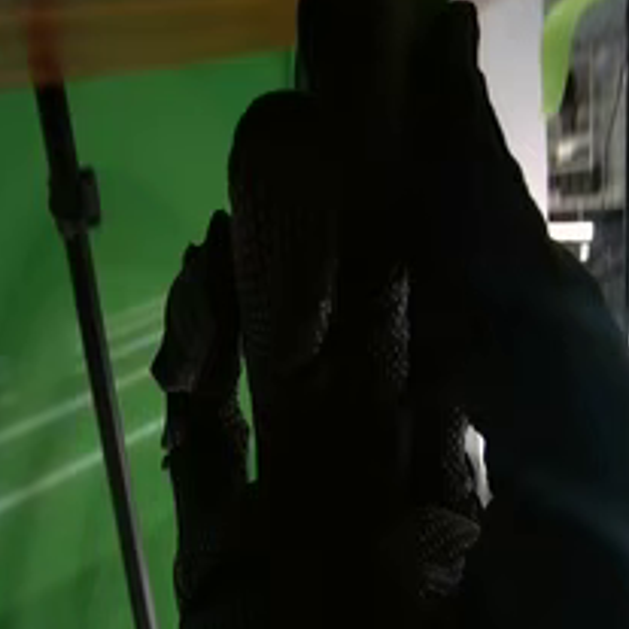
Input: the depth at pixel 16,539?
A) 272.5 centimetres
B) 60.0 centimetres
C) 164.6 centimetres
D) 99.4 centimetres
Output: D)
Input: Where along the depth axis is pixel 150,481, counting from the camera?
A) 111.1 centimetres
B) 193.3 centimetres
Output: A)
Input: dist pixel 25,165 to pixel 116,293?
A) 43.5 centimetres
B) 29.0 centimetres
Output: B)
